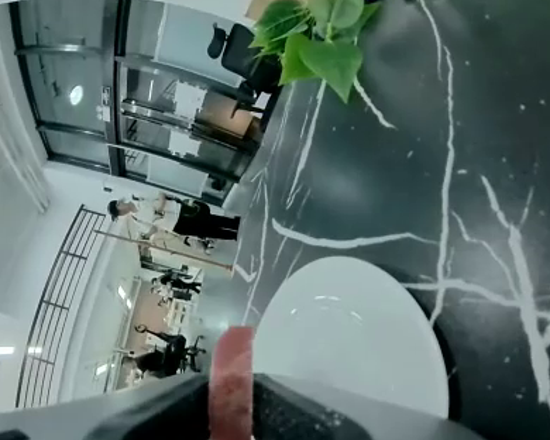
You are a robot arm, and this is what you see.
<question>So which is further, pixel (129,160) or pixel (305,302)?</question>
<answer>pixel (129,160)</answer>
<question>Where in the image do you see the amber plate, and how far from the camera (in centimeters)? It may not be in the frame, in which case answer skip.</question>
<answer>skip</answer>
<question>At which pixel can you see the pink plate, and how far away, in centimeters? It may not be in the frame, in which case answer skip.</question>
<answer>skip</answer>
<question>Which of pixel (200,247) and pixel (148,110) is the camera farther from?</question>
<answer>pixel (200,247)</answer>
<question>Based on this photo, what's the distance between pixel (110,98) and the plate located at (356,333)? I need it in centimeters. It may not be in the frame, in which case answer skip.</question>
<answer>424 centimeters</answer>
